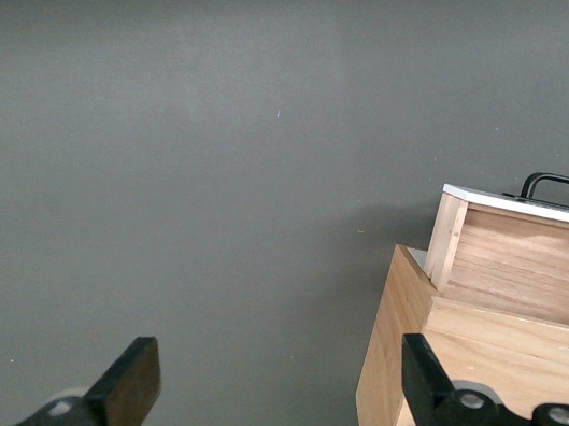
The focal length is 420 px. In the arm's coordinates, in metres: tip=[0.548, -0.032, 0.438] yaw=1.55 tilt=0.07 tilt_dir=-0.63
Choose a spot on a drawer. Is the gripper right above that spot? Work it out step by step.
Drawer: pixel (542, 266)
Spot straight below the gripper: (314, 202)
Offset right in the picture ≈ 0.267 m
Offset up in the picture ≈ -0.059 m
Picture right, in the arm's axes = (cos(yaw), sin(yaw)) = (cos(1.55), sin(1.55)) = (0.021, 1.000)
Picture up, in the arm's axes = (-sin(yaw), cos(yaw)) = (-1.000, 0.021)
Move = offset right · picture right + offset up · picture up = 0.267 · (0.021, 1.000) + (-0.059) · (-1.000, 0.021) = (0.065, 0.266) m
Target = tip + move = (0.548, -0.032) + (0.065, 0.266) = (0.613, 0.234) m
Distance to move = √(0.065² + 0.266²) = 0.274 m
Lined up (within 0.02 m)? 0.274 ≥ 0.02, so no
